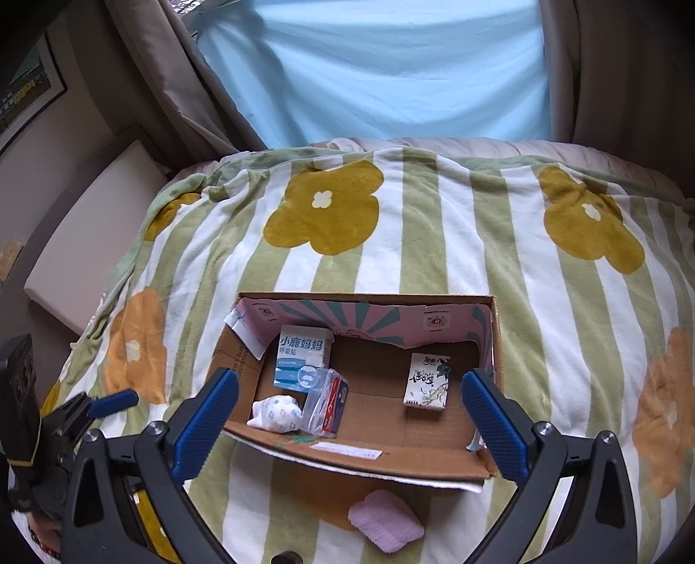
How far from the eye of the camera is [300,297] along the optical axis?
0.971ft

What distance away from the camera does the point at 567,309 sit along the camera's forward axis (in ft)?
0.91

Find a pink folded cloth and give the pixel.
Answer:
(385, 525)

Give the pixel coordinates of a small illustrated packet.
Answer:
[428, 380]

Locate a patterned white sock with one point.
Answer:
(276,412)

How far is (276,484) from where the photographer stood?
27.0cm

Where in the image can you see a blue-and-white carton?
(302, 360)

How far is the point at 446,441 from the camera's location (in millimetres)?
246

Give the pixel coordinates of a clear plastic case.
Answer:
(326, 401)

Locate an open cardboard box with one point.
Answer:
(461, 460)
